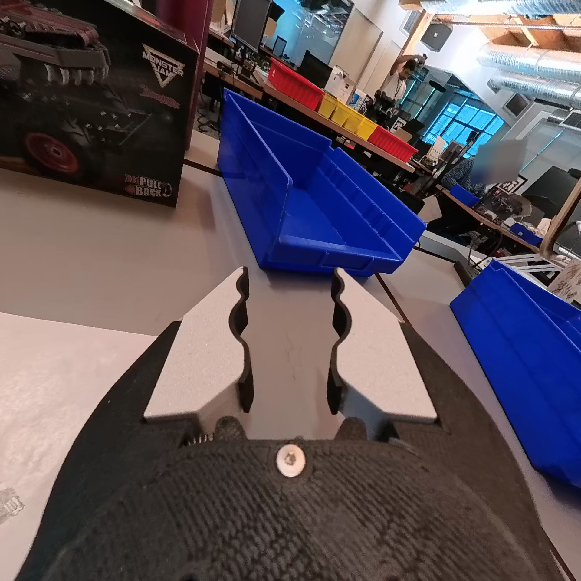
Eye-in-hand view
depth from camera for pixel x=539, y=347
Tell me briefly. 285 mm from the camera.
depth from camera for pixel x=557, y=331
Tell me briefly. 271 mm from the camera.
depth from camera for pixel x=330, y=96
Tell me briefly. 1416 mm from the camera.
depth from camera for pixel x=345, y=147
Tell me briefly. 1714 mm from the camera.
depth from camera for pixel x=292, y=156
Tell me briefly. 458 mm from the camera.
depth from camera for pixel x=574, y=20
Tell me briefly. 3560 mm from the camera.
Give me the depth of pixel x=81, y=461. Tell me briefly. 53 mm or so.
